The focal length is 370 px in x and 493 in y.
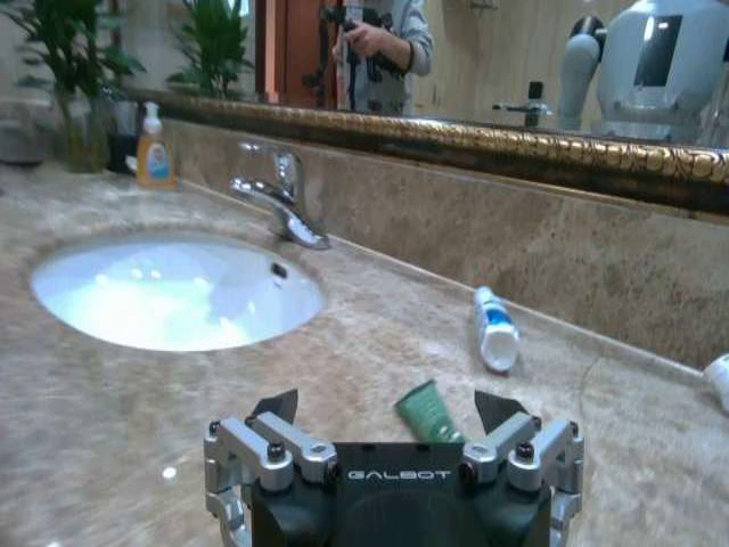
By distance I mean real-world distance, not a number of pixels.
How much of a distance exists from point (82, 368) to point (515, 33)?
2.298 meters

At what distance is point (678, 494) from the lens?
25.9cm

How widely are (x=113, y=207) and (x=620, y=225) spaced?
0.873 m

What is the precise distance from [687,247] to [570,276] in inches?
4.61

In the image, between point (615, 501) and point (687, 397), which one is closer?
point (615, 501)

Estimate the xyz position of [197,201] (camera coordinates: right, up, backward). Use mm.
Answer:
(-393, 141, -857)

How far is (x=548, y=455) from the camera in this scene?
0.428 ft

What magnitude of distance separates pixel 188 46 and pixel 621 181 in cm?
120.3

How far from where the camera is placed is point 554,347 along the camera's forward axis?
1.396 ft

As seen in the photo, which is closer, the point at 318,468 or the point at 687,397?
the point at 318,468

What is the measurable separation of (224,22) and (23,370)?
1.052m

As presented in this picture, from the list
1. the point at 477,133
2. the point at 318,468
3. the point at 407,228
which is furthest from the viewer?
the point at 407,228

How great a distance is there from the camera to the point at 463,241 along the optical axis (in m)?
0.556

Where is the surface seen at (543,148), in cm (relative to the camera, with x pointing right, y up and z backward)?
(22.1, 12.5, -46.0)

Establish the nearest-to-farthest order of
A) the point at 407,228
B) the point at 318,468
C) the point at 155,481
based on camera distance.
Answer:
the point at 318,468 < the point at 155,481 < the point at 407,228

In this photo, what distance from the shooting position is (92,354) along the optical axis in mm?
333

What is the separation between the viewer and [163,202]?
2.685 feet

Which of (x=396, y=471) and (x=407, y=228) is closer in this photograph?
(x=396, y=471)

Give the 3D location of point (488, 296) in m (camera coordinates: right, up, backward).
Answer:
(0.141, -0.013, -0.431)

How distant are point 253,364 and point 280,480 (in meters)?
0.239

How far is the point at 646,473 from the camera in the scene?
0.897 feet

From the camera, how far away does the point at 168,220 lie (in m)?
0.727

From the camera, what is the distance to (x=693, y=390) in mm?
374
